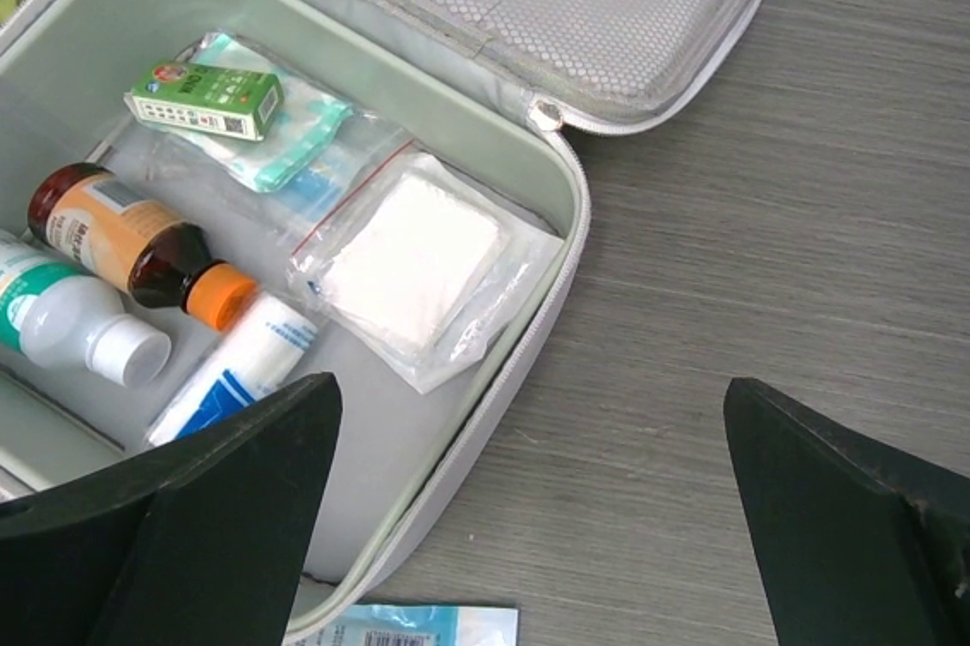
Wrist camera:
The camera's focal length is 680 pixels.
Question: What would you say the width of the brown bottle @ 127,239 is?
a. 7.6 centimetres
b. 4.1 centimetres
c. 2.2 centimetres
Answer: b

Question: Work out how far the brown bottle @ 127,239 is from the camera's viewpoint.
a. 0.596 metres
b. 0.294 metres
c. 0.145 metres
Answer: b

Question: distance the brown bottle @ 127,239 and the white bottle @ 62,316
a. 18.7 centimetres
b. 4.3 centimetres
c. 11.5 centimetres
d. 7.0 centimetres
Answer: b

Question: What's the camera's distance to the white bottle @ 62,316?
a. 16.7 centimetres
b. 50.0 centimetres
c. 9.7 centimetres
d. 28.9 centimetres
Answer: d

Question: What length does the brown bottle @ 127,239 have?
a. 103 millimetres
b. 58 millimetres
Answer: a

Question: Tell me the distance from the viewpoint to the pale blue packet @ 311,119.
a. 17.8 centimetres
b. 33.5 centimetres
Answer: b

